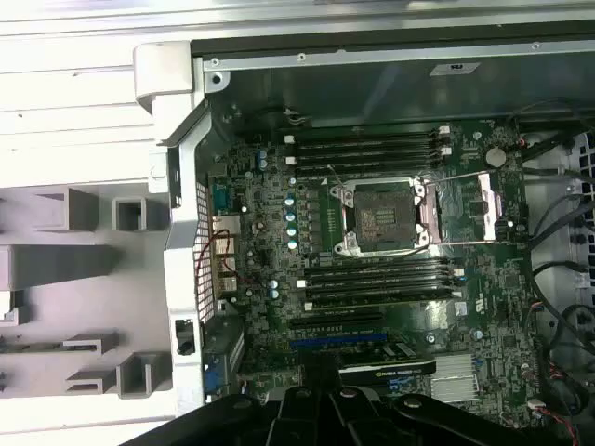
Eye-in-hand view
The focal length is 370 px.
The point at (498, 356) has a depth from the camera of 0.357 meters.
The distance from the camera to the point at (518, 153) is 0.366 meters.
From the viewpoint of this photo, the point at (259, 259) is 0.356 meters away.
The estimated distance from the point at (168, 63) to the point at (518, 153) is 0.335 meters.
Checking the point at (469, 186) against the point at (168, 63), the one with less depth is the point at (168, 63).
